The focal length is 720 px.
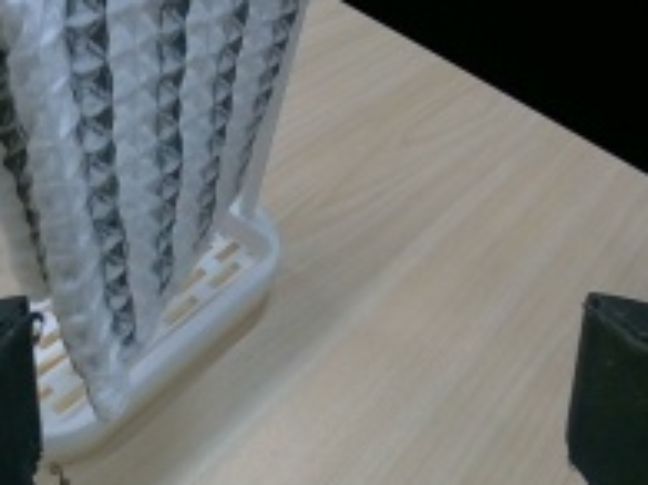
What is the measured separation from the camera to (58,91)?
0.152 m

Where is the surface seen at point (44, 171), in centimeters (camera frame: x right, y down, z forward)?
(-6.3, -1.6, 15.7)

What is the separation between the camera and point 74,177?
0.163 metres

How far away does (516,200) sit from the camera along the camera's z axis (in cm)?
47.4

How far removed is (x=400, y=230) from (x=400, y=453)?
0.480 ft

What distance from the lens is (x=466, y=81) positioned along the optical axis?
567mm

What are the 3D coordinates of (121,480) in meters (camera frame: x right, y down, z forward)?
(-0.078, 0.091, 0.266)

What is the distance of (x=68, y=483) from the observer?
0.847 feet

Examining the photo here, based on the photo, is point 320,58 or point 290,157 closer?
point 290,157

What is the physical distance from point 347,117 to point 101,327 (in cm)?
32.6

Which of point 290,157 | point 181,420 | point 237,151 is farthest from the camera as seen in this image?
point 290,157

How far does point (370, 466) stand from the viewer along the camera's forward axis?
0.994 feet

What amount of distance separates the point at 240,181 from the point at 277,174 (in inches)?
5.33

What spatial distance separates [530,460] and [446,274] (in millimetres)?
113

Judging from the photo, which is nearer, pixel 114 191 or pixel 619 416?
pixel 619 416

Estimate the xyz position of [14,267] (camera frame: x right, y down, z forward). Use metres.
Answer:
(-0.097, 0.008, 0.218)

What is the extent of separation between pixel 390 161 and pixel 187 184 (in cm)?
25.3

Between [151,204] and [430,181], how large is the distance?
0.925ft

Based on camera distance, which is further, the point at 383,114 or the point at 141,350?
the point at 383,114

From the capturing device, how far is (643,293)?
0.442 m

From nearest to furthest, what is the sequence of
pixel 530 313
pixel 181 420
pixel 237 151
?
1. pixel 237 151
2. pixel 181 420
3. pixel 530 313

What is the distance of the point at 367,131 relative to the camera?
485mm

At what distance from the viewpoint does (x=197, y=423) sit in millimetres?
293
